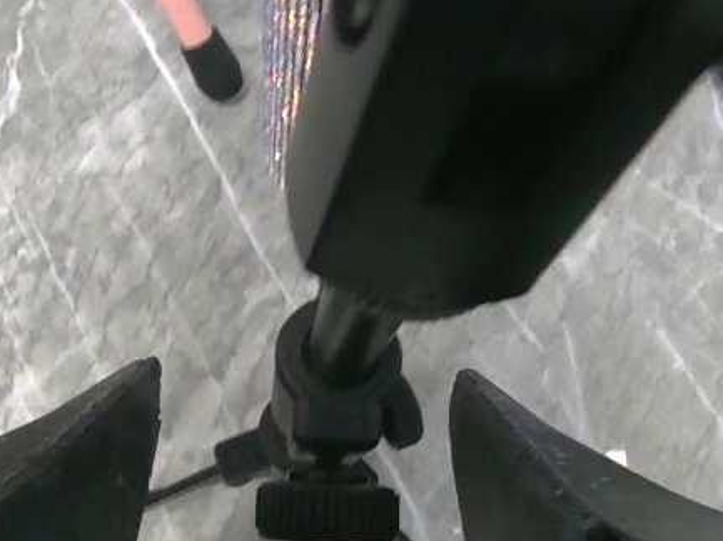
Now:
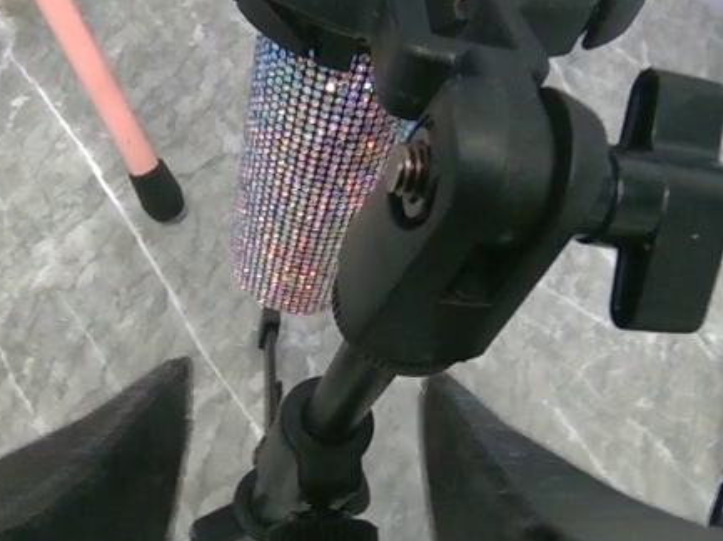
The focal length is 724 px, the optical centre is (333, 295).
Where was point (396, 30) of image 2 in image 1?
moved
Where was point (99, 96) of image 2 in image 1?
out of view
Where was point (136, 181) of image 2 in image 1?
[189, 54]
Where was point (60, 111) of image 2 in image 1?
out of view
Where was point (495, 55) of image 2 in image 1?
out of view
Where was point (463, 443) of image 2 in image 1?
on the gripper
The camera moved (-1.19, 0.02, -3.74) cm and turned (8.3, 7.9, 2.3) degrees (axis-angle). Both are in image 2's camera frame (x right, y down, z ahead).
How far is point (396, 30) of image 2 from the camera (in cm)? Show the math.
Match in image 1: it moved, so can't triangulate
Estimated depth ~ 8.5 cm
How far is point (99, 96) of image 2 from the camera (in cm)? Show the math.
Match in image 1: out of view, so can't triangulate
Estimated depth ~ 29.8 cm
